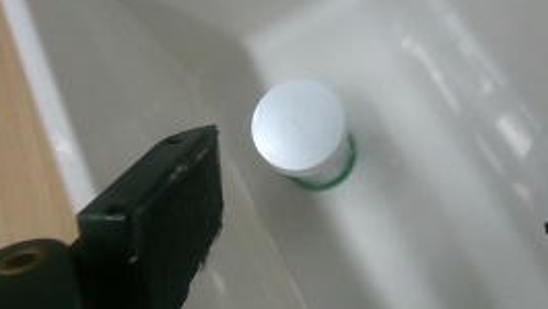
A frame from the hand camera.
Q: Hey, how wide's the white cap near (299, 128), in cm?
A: around 4.3 cm
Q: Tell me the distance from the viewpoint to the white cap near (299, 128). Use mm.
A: around 200 mm
